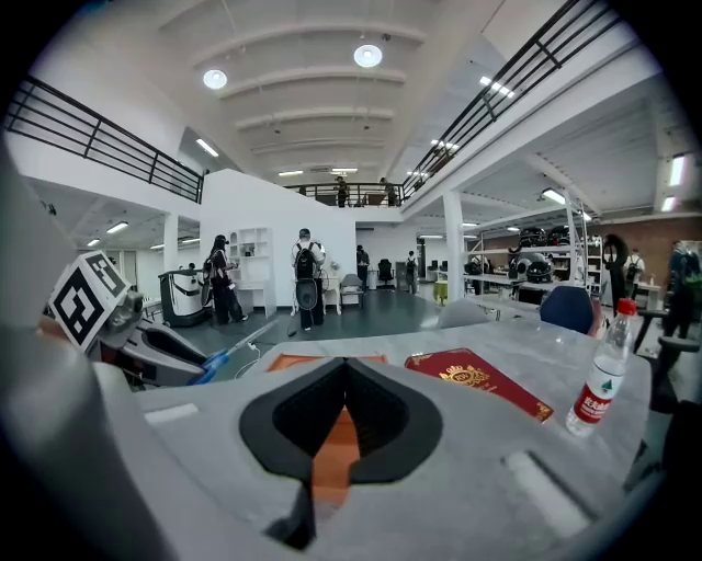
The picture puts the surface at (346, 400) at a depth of 0.3 ft.
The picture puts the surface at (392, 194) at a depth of 16.0 ft.
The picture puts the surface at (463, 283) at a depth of 9.1 ft.
